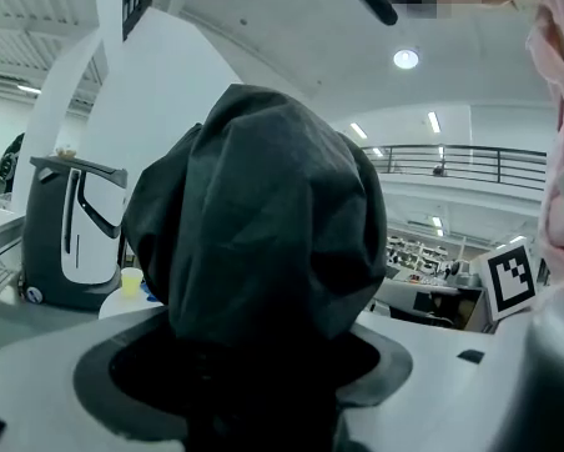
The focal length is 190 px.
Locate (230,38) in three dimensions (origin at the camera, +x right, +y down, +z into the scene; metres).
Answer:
(-1.300, -5.732, 4.031)

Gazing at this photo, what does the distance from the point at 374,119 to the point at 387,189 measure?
12.260 feet

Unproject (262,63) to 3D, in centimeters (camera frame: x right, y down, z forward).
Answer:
(-42.0, -542.1, 501.2)

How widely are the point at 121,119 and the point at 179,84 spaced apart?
3.076 feet

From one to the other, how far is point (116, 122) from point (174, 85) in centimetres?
94.6

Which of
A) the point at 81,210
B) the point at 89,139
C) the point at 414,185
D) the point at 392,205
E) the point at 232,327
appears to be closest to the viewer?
the point at 232,327

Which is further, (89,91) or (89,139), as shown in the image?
(89,91)

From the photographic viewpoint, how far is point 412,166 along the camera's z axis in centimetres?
486.3

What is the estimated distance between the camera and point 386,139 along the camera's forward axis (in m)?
7.226

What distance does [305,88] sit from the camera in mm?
5909

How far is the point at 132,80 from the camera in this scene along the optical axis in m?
1.542

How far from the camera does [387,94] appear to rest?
510.9 centimetres

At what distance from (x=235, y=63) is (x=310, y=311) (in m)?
7.685

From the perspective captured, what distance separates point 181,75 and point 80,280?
2764mm

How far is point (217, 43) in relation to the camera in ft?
13.720

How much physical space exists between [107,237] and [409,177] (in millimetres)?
5273

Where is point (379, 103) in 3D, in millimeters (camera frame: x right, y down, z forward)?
(3544, -4118, 5595)

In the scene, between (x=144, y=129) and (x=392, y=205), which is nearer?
(x=144, y=129)

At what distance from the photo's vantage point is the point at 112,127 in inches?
61.59

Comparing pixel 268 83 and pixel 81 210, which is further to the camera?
pixel 268 83

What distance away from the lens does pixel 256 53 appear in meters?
4.574

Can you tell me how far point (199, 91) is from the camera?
214.3 cm

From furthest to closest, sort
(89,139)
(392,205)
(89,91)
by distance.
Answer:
(392,205) > (89,91) > (89,139)
